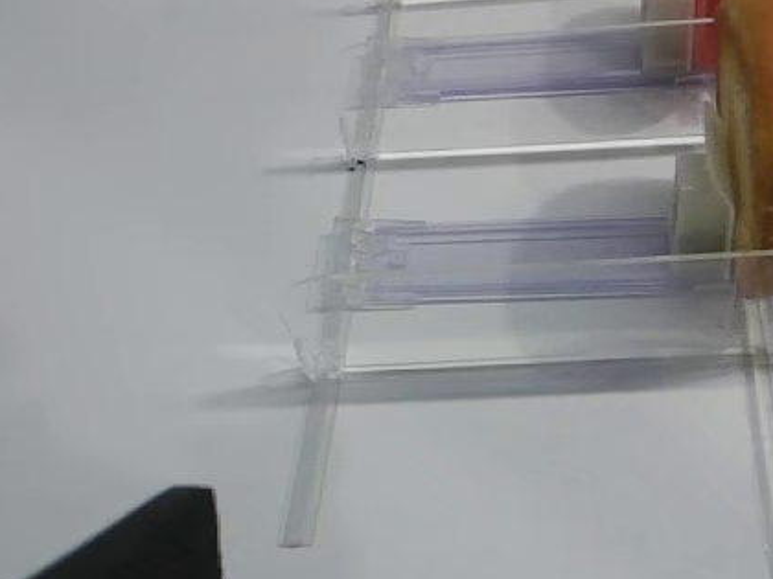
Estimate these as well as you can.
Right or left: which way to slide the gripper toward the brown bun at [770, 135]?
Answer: Right, I think.
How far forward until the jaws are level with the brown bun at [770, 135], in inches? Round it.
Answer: 6 inches along the approach axis.
